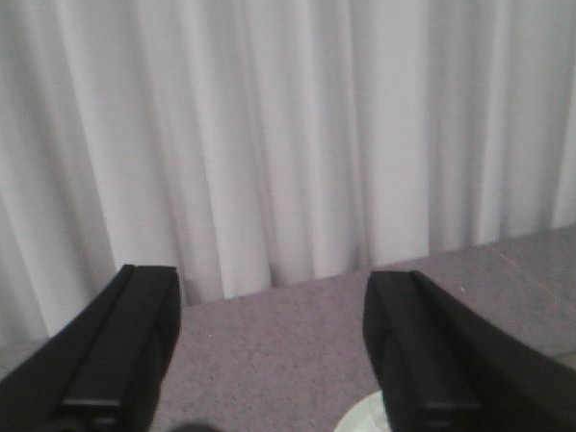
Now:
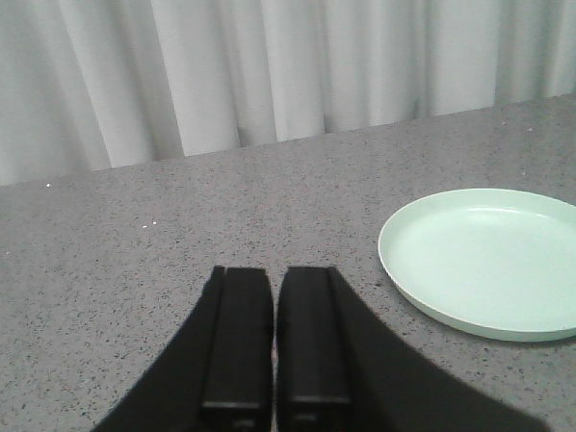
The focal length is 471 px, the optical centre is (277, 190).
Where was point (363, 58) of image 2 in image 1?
[305, 216]
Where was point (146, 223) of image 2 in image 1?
hidden
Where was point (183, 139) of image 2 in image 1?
hidden
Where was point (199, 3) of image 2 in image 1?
[143, 177]
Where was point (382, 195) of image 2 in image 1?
[330, 382]
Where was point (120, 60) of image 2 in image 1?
[61, 230]
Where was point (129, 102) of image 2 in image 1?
[69, 269]
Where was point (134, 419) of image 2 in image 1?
on the gripper
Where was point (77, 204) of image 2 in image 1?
hidden
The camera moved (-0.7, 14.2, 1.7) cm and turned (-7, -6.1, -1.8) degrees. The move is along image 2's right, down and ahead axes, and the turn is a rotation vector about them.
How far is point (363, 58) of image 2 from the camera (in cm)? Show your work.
Same point in image 1: (305, 216)
Lens distortion: small
Without the rotation = (305, 216) rotated by (7, 6.1, 1.8) degrees = (356, 160)
Shift in y = 160 - 58 = 102 px
Pixels from centre = 160 - 190 = -30 px
Depth = (focal length · move down - pixels from centre · move ahead) / shift = (471 · 14.2 - (-30) · 1.7) / 102 = (6688.2 - (-51)) / 102 = 6739.2 / 102 = 66.1 cm
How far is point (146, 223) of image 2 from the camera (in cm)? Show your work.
Same point in image 1: hidden, so can't triangulate
Estimated depth ≈ 53.2 cm
